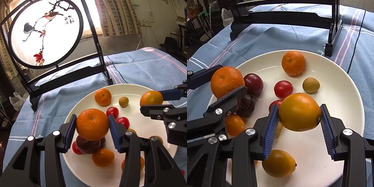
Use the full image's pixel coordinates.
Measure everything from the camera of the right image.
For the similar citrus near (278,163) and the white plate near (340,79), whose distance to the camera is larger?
the white plate

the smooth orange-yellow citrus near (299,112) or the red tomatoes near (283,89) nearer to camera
the smooth orange-yellow citrus

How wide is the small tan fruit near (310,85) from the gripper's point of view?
~29 mm

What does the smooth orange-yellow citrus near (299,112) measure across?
~37 mm

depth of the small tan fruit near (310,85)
~205 mm

